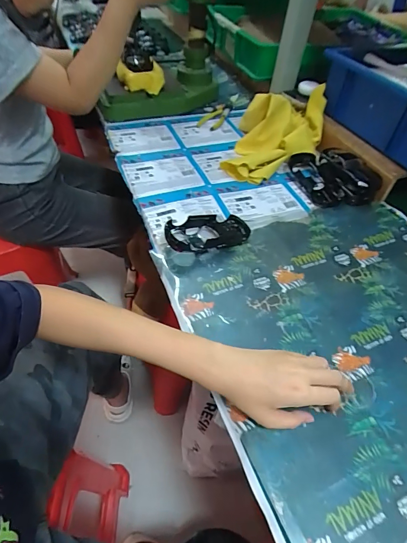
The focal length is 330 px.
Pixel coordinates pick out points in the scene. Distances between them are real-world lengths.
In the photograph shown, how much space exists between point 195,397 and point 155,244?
1.407ft

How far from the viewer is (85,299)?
0.380 metres

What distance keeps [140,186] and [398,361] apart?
0.490m

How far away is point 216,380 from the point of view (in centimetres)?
32.5

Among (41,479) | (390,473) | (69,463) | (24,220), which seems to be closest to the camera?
(390,473)

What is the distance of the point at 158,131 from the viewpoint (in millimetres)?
772

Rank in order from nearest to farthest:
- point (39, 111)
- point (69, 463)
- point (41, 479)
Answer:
point (41, 479) < point (69, 463) < point (39, 111)

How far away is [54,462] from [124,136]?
0.626 meters

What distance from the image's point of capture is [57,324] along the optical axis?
35.1 centimetres

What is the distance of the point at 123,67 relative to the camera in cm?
78.1

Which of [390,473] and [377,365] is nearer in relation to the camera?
[390,473]

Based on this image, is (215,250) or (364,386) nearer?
(364,386)

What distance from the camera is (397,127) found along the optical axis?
0.614 m

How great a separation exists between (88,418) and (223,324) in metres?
0.805

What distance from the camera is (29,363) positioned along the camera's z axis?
57.3cm

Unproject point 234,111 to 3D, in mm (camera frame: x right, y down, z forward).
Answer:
(82, -420, 878)

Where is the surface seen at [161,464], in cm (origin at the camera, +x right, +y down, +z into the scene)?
(-12.0, 55.1, 95.3)

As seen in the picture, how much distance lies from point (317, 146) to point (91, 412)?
97.3cm

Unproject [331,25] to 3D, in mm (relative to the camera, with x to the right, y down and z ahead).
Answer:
(465, -891, 1212)

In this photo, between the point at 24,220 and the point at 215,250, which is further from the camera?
the point at 24,220

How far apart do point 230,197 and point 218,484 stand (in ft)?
2.670

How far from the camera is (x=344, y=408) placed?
1.209 feet

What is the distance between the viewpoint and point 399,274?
0.518 m
